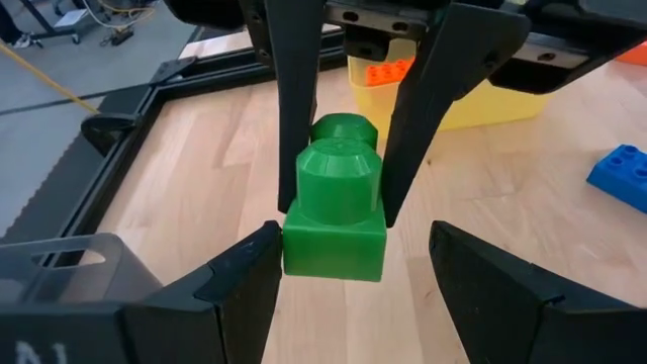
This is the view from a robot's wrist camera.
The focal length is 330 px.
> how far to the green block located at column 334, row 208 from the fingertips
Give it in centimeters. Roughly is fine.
2 centimeters.
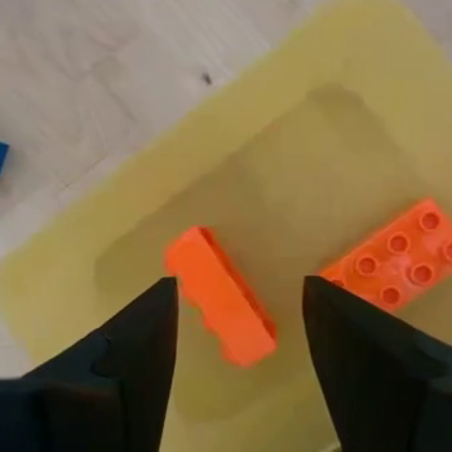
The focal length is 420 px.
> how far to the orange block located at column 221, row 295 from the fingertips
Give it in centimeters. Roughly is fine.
7 centimeters.
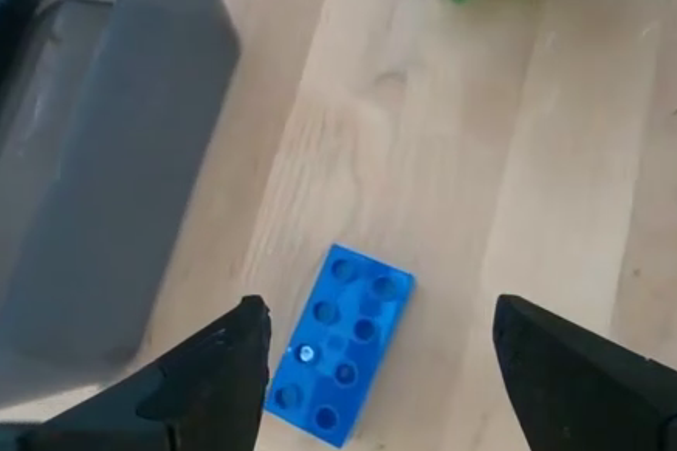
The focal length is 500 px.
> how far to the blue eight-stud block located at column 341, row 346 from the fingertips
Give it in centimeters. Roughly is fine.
6 centimeters.
